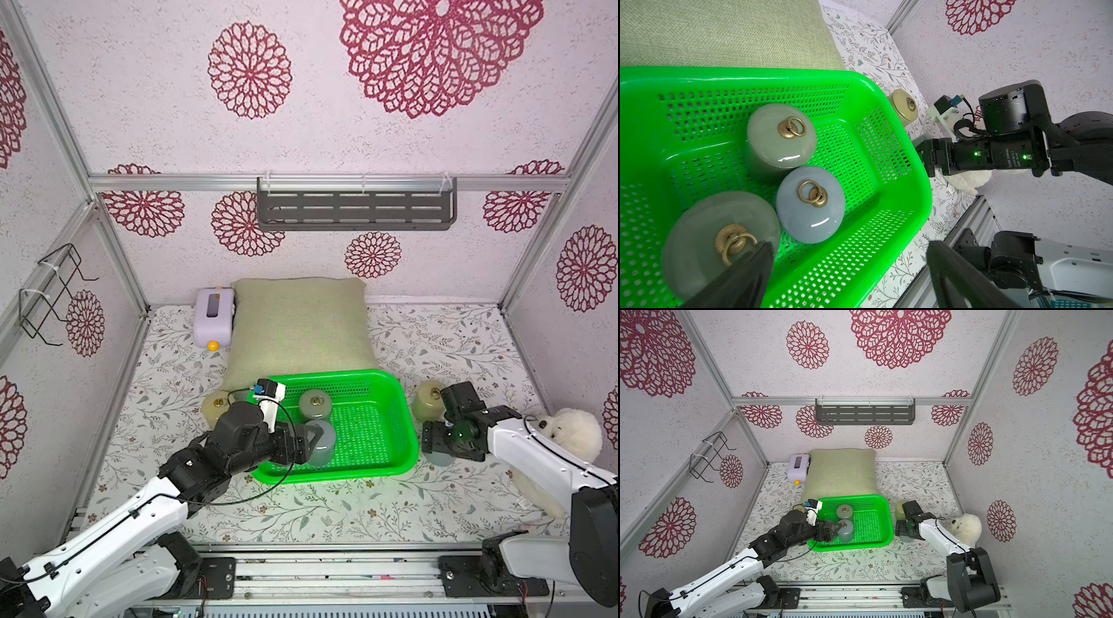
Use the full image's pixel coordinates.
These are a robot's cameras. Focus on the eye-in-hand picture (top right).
* **required lateral move for the green basket seen at (913, 185):** Right.
* **fingertips to the green basket seen at (913, 185) along approach axis:** 7.5 inches.
